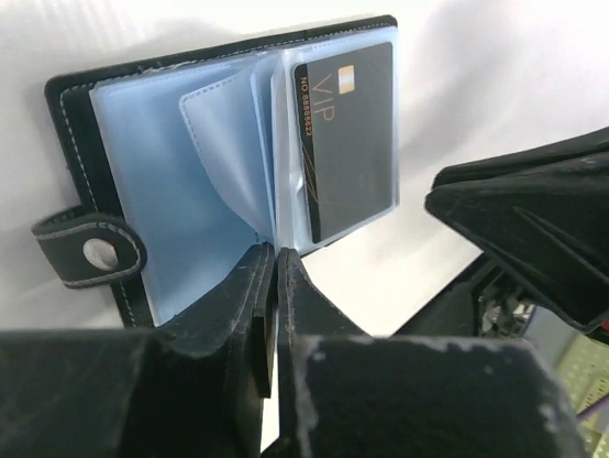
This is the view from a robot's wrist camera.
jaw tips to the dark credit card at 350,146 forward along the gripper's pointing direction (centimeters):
5
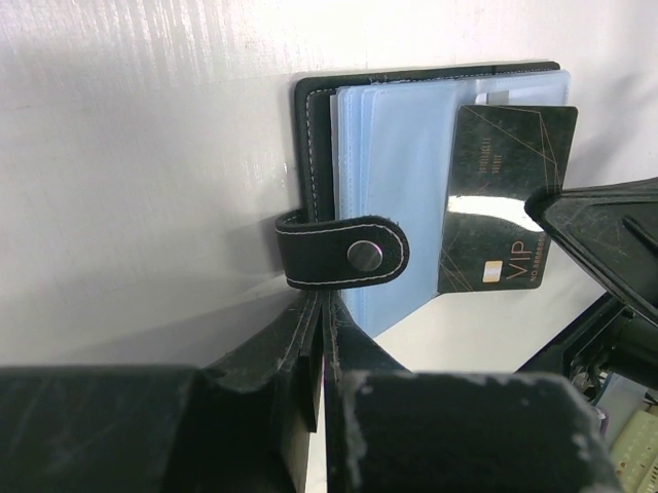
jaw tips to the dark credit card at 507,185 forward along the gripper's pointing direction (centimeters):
4
